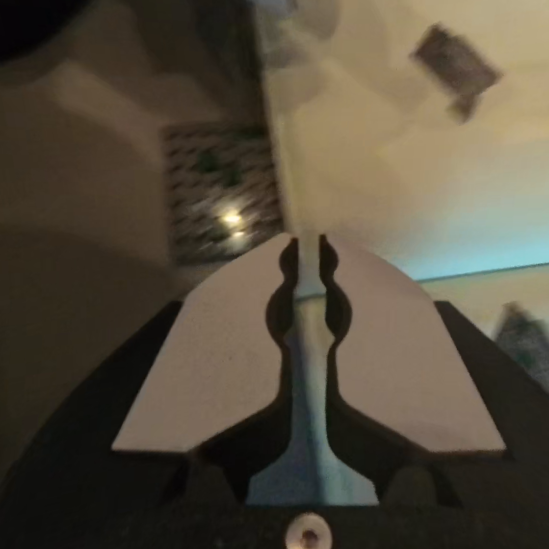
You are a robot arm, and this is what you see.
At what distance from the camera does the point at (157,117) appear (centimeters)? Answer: about 18.7 cm
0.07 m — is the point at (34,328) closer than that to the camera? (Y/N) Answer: N
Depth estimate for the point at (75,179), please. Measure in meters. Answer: about 0.182 m
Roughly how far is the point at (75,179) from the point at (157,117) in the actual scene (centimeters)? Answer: about 4.6 cm
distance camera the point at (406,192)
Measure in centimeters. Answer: about 15.9 cm
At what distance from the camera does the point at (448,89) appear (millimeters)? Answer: about 174 mm
